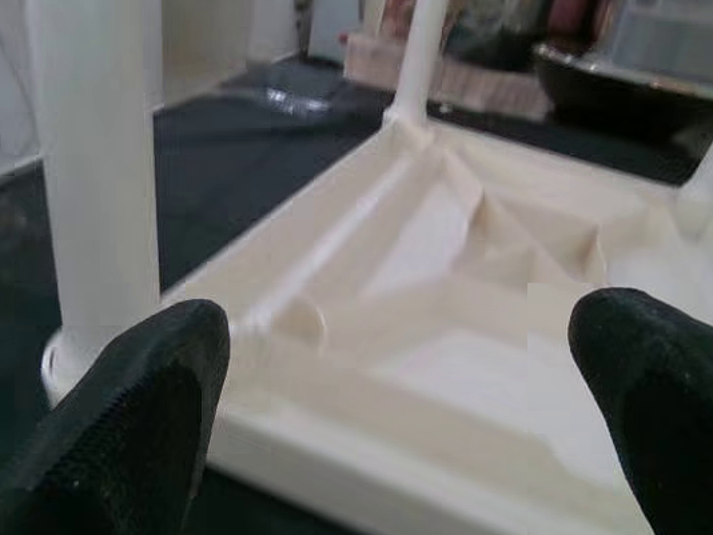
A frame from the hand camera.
how far away is the spot at (111, 464) from the camera in this shot
I need it in m. Reply in plain English. Answer: Approximately 0.062 m.
is the spot at (327, 87) nearer to camera compared to the spot at (2, 187)
(yes/no) Answer: no
I want to know how far the spot at (230, 178) is from the spot at (327, 87). I need it in m. Reply in plain English. Answer: Around 0.347 m.
